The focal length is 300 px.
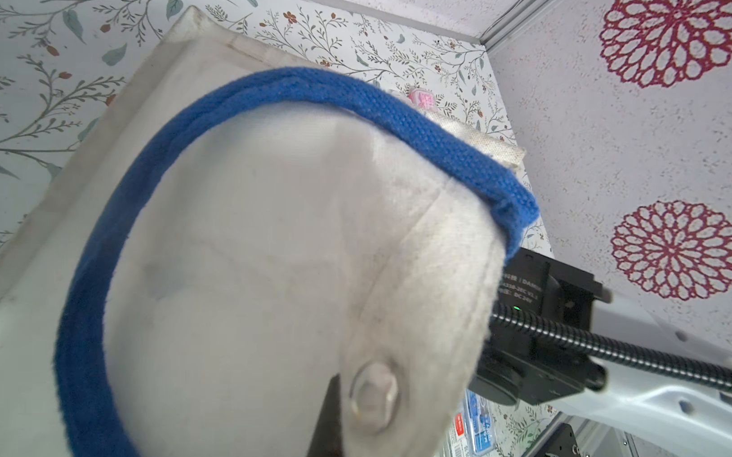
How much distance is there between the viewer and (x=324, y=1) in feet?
1.456

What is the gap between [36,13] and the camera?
0.844ft

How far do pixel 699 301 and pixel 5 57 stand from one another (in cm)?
98.6

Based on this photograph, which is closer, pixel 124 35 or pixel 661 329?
pixel 661 329

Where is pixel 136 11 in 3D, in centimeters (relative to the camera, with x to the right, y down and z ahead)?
(-24.1, -21.4, 30.2)

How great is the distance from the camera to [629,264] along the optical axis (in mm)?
625

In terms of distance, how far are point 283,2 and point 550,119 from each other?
608mm

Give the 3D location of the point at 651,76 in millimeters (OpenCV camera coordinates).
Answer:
(512, -257, 548)

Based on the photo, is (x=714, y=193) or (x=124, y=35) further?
(x=714, y=193)

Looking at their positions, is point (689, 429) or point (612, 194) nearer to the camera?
point (689, 429)

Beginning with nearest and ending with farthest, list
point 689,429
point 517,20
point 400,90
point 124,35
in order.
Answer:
point 689,429, point 124,35, point 400,90, point 517,20

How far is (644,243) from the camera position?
1.965 ft

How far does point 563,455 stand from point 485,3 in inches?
30.92

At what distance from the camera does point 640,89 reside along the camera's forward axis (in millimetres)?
562

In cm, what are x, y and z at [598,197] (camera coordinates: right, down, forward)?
(48.7, -6.2, 64.5)

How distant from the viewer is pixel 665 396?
14.7 cm

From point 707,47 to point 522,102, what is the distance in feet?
0.923

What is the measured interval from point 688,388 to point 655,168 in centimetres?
59.5

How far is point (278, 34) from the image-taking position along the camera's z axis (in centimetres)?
38.6

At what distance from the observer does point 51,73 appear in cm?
25.5

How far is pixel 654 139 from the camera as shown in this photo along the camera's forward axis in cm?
56.2

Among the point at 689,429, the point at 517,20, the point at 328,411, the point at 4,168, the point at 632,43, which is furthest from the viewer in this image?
the point at 517,20

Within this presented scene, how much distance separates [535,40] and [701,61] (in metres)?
0.280
